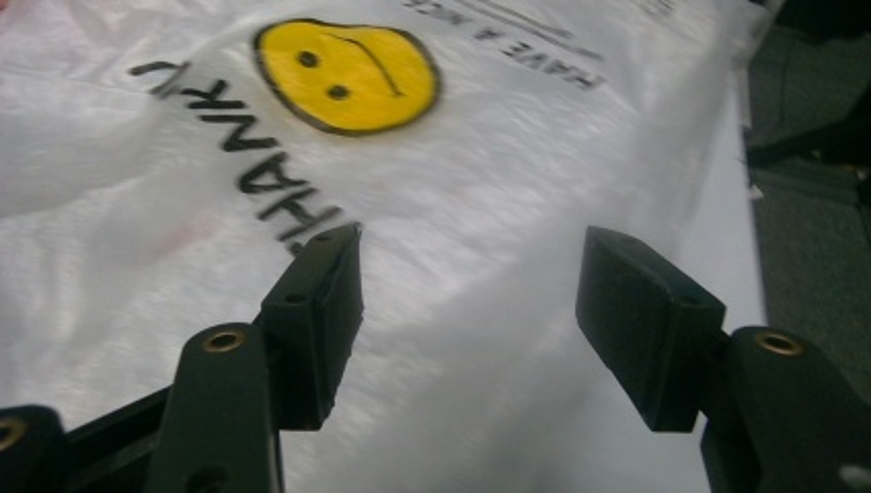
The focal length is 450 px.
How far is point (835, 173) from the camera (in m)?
1.124
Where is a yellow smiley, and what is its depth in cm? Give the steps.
Position in the image: (346, 74)
Opposite edges: (258, 69), (440, 89)
Apparent size = √((440 - 258)² + (89 - 69)²) = 183 px
Actual size ≈ 10.1 cm
Distance from the camera = focal length · actual size / apparent size = 450 · 10.1 / 183 = 24.8 cm
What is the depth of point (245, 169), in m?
0.202
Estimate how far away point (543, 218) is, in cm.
17.5
